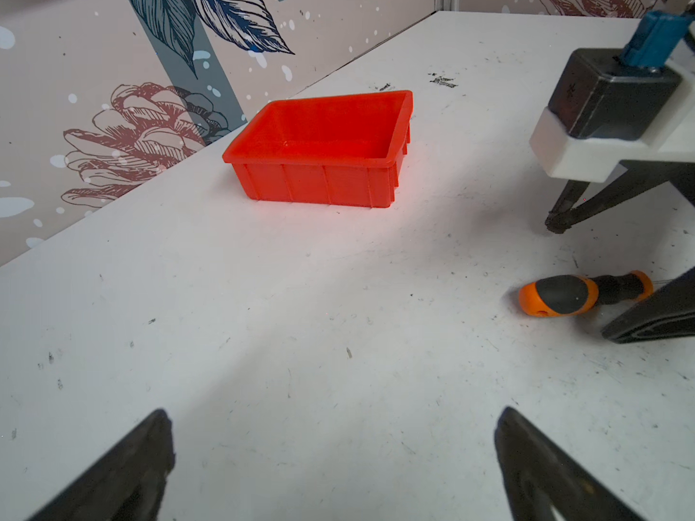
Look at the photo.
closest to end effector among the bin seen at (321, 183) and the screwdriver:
the screwdriver
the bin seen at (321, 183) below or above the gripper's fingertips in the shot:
above
